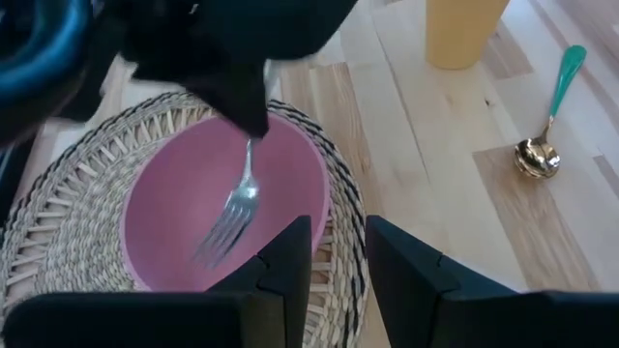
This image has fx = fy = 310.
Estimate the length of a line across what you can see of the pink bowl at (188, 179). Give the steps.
Actual span ~ 15.1 cm
Edge pixels: (120, 235), (323, 163)
Span in pixels = sqrt((323 - 120)**2 + (235 - 163)**2) = 215 px
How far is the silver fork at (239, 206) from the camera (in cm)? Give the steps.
Actual span ~ 2.9 cm
Edge pixels: (226, 200), (254, 213)
Span in pixels = sqrt((254 - 226)**2 + (213 - 200)**2) = 31 px
Distance from the camera = focal length * actual span / span in pixels = 310 * 2.9 / 31 = 29.0 cm
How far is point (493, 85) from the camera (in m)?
0.31
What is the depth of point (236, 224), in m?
0.28
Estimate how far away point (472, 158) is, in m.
0.28
